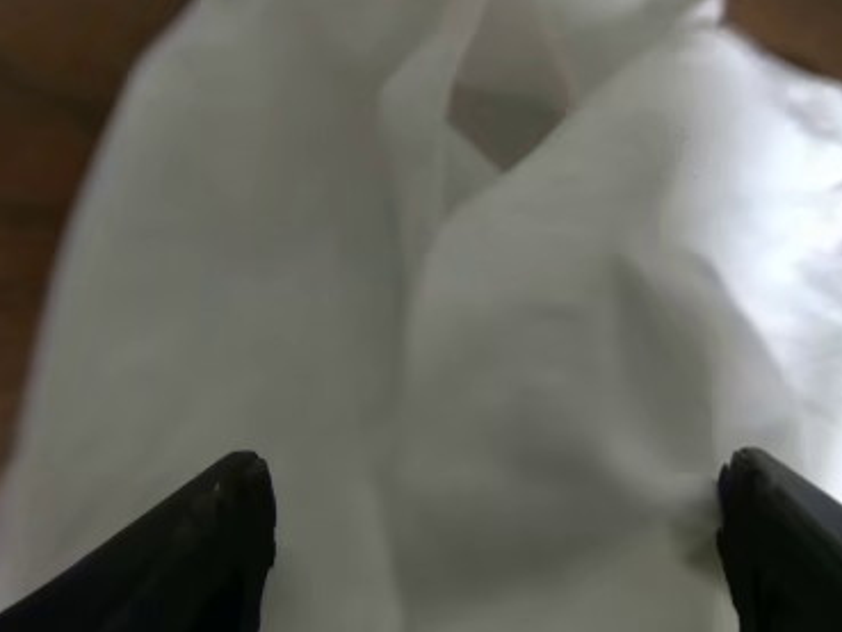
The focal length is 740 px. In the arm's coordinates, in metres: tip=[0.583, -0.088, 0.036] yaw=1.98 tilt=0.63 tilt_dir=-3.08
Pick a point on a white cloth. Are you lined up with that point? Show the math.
White cloth: at (496, 343)
Where the gripper would land if lowered straight down: (449, 448)
Offset right in the image ≈ 0.008 m
Offset up in the image ≈ 0.017 m
Image right, in the arm's axes = (cos(yaw), sin(yaw)) = (cos(1.98), sin(1.98)) = (-0.398, 0.917)
Image up, in the arm's axes = (-sin(yaw), cos(yaw)) = (-0.917, -0.398)
Move = offset right * image right + offset up * image up = 0.008 * (-0.398, 0.917) + 0.017 * (-0.917, -0.398) = (-0.019, 0.001) m
Goal = tip + move = (0.583, -0.088) + (-0.019, 0.001) = (0.564, -0.087) m
Distance to move = sqrt((-0.019)^2 + 0.001^2) = 0.019 m
Lined up (within 0.02 m)? 0.019 < 0.02, so yes
